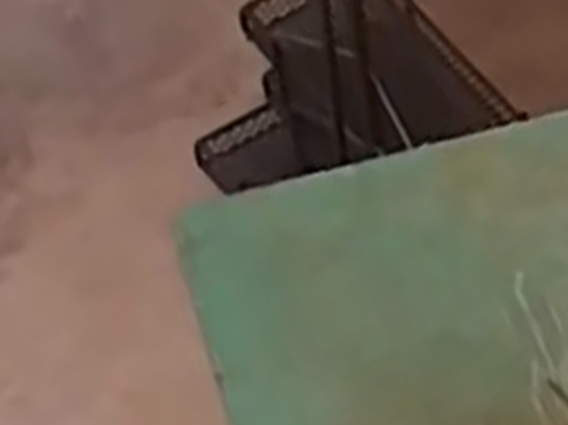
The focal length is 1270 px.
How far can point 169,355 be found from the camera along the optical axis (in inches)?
52.93

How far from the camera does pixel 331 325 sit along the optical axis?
571 mm

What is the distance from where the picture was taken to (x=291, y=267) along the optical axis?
0.590m

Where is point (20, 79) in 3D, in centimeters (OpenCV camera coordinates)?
(-33.6, -17.0, 164.7)

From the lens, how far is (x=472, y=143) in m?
0.649

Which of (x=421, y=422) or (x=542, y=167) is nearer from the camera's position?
(x=421, y=422)

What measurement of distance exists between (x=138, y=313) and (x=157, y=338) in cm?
4.1

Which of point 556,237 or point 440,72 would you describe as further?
point 440,72

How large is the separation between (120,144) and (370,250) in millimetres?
1053

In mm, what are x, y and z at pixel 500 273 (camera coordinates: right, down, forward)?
(100, 28, 587)

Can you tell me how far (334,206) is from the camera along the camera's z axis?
0.616 meters

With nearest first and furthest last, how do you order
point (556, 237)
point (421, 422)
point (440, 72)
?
point (421, 422) → point (556, 237) → point (440, 72)

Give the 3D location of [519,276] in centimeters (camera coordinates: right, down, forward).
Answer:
(10.9, 3.0, 58.7)

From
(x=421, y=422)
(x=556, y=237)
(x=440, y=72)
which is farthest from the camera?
(x=440, y=72)

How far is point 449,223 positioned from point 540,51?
1.096m

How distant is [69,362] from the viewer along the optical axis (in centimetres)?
136.6

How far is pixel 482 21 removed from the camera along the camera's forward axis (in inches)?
66.19

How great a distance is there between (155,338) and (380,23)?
16.04 inches

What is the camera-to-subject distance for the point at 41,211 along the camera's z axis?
5.095 feet

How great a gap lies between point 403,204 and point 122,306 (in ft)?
2.700

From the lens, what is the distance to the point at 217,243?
1.968ft

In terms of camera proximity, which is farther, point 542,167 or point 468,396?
point 542,167

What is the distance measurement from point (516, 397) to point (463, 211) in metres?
0.112
